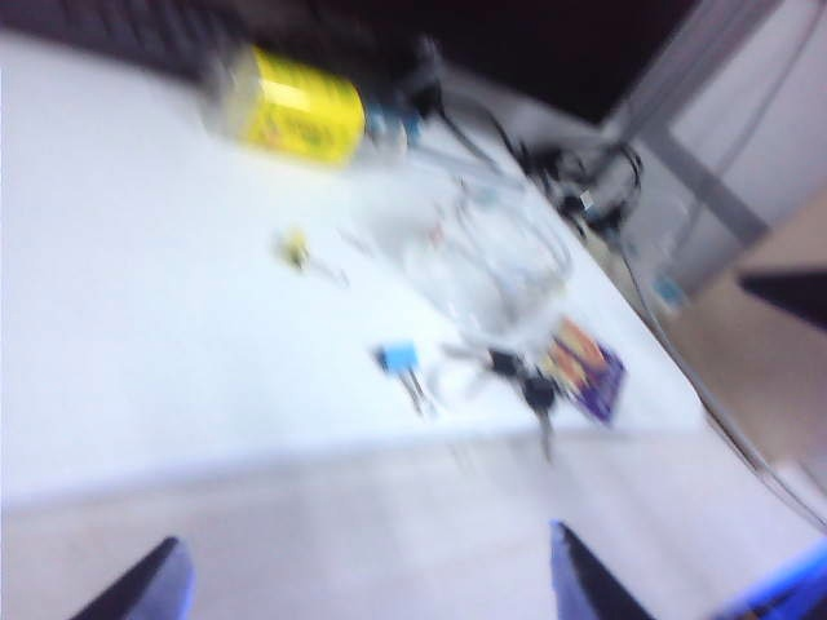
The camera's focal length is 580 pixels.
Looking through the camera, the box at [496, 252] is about 40.3 centimetres away.
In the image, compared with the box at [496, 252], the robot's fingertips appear lower.
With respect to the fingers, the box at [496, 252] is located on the right.
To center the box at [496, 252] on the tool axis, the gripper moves 5.6 centimetres right and 8.0 centimetres down.
